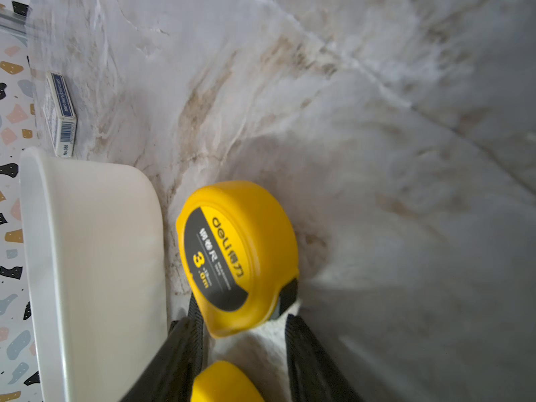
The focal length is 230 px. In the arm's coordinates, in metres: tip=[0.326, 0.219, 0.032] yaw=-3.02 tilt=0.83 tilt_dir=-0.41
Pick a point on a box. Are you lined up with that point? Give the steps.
Box: pixel (57, 105)
Spot straight below the gripper: (243, 328)
Offset right in the picture ≈ -0.315 m
Offset up in the picture ≈ 0.146 m
Picture right, in the arm's axes = (cos(yaw), sin(yaw)) = (cos(-3.02), sin(-3.02)) = (-0.993, -0.121)
Picture up, in the arm's axes = (-sin(yaw), cos(yaw)) = (0.121, -0.993)
Move = offset right × picture right + offset up × picture up = -0.315 × (-0.993, -0.121) + 0.146 × (0.121, -0.993) = (0.330, -0.107) m
Goal = tip + move = (0.326, 0.219) + (0.330, -0.107) = (0.656, 0.112) m
Distance to move = √(0.330² + (-0.107)²) = 0.347 m
Lined up (within 0.02 m)? 0.347 ≥ 0.02, so no
